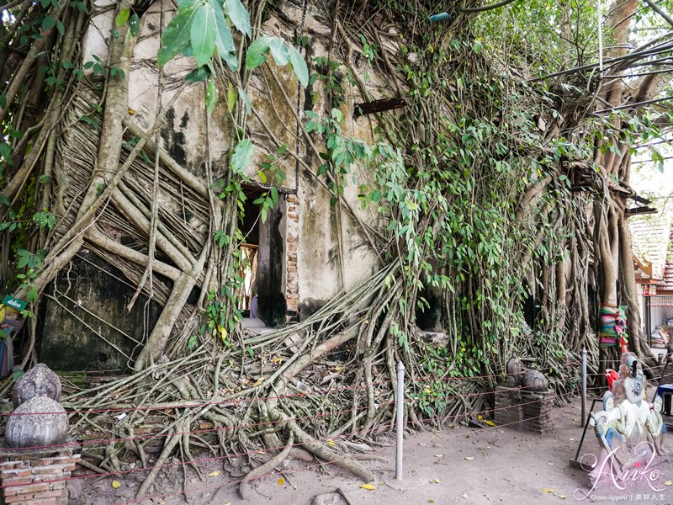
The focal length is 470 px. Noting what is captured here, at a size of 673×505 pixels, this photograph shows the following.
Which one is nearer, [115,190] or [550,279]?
[115,190]

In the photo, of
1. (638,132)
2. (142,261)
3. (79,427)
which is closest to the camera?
(79,427)

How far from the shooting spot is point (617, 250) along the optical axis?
23.8 ft

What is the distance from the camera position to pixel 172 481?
3.12 metres

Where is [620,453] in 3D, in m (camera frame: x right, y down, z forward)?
(2.04, 1.44, 3.38)

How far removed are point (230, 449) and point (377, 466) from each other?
1.12m

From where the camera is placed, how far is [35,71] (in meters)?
3.86

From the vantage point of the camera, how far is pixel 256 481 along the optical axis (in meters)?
3.20

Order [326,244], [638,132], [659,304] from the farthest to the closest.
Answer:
[659,304], [638,132], [326,244]

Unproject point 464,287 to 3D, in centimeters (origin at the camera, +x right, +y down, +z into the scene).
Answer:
(153, 42, 559)

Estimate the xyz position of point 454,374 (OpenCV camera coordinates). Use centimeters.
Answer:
(130, 135, 517)

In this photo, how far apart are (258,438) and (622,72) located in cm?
698

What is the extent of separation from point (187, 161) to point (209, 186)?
340 millimetres

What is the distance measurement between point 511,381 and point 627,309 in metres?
3.70

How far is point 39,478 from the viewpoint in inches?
95.5

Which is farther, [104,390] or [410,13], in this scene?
[410,13]

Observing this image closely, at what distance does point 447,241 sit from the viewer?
521 cm

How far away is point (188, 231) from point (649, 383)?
23.9ft

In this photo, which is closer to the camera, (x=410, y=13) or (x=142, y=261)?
(x=142, y=261)

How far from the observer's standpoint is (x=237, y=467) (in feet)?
11.0

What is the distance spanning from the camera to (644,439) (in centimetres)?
360

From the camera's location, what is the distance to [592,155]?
21.1 ft

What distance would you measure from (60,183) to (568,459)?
4702 mm
